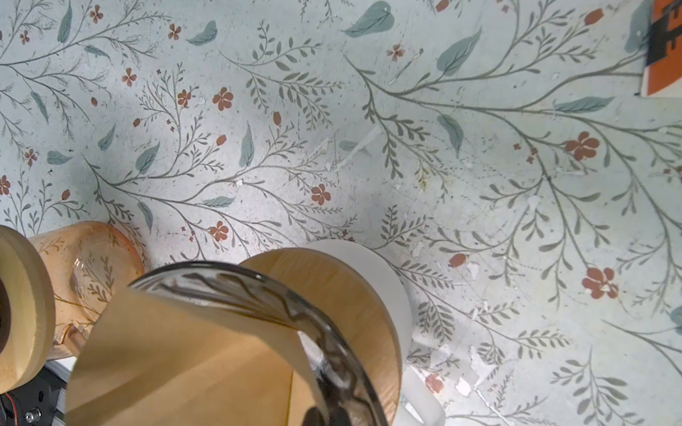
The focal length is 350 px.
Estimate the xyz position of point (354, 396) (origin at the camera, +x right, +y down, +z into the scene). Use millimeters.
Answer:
(3, 47, 94)

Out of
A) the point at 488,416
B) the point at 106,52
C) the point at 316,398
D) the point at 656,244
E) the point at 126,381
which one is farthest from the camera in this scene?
the point at 106,52

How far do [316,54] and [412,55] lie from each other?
0.220ft

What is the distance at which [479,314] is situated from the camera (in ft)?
0.750

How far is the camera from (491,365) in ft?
0.745

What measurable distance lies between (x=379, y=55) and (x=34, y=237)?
0.998 ft

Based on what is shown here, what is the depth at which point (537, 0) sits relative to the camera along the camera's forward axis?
21.8 cm

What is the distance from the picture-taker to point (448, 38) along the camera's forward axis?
231 mm

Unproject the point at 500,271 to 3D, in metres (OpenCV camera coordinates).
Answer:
(0.100, 0.035, 0.225)

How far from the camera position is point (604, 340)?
0.211 metres

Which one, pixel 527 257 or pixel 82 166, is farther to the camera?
pixel 82 166

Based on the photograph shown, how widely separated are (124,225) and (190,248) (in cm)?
6.9

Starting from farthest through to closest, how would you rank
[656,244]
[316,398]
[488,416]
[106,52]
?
[106,52], [488,416], [656,244], [316,398]

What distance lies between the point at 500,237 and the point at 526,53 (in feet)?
0.347

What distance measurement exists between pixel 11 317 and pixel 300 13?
0.259m

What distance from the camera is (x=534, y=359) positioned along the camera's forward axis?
221 millimetres

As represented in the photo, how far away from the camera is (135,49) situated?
0.961 ft

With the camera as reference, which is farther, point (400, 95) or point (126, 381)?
point (400, 95)

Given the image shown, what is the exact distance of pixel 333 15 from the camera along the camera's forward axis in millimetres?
249

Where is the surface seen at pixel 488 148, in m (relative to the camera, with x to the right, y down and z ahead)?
(0.092, -0.038, 0.226)

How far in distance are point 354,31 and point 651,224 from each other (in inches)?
8.31

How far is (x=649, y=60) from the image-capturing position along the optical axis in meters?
0.200

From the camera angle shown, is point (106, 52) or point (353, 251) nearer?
point (353, 251)
